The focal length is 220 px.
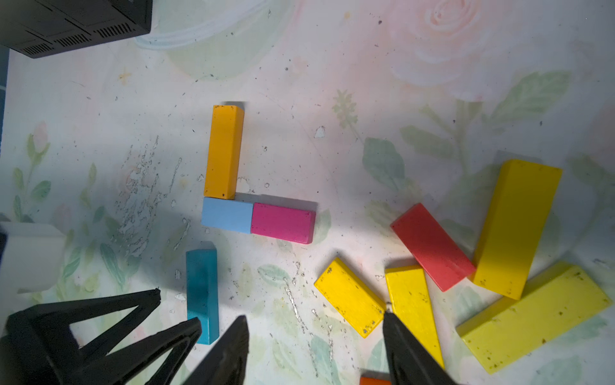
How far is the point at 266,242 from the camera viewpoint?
0.739 feet

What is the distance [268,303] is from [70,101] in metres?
0.41

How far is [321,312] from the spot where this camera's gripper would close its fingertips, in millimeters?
124

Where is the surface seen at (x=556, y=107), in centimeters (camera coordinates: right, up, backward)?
(18.4, 6.2, -16.0)

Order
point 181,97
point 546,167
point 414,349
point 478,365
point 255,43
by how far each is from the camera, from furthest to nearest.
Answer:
1. point 181,97
2. point 255,43
3. point 478,365
4. point 546,167
5. point 414,349

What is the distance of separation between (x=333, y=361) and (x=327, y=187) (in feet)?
0.50

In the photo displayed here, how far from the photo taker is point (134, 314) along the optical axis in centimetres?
19.0

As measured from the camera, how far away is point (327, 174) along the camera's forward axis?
0.21 m

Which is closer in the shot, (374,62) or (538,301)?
(538,301)

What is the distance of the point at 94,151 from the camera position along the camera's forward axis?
30.9 cm

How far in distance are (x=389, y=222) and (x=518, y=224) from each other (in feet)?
0.28

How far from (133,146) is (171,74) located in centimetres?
10.2

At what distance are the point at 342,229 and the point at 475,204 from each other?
0.11 m

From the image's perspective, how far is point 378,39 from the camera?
0.20 meters

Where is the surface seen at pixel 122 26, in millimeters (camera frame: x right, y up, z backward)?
(-236, 203, -274)

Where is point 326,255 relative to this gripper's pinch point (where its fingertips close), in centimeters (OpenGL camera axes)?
(1.7, -0.1, -11.2)

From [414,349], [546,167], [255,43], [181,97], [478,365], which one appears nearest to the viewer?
[414,349]

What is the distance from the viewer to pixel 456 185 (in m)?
0.18

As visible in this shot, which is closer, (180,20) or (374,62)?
(374,62)

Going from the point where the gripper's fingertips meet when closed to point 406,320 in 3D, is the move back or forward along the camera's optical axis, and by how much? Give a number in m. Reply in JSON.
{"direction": "forward", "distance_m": 0.078}

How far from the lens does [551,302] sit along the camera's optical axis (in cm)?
14.7

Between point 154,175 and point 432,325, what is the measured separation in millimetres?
335

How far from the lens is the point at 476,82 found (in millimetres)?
175

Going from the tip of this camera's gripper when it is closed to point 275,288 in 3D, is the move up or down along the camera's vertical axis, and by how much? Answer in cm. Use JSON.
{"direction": "down", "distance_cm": 3.6}

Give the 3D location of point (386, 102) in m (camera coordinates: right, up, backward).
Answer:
(0.071, 0.080, -0.195)

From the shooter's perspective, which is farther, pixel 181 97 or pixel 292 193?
pixel 181 97

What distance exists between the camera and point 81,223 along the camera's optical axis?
1.017ft
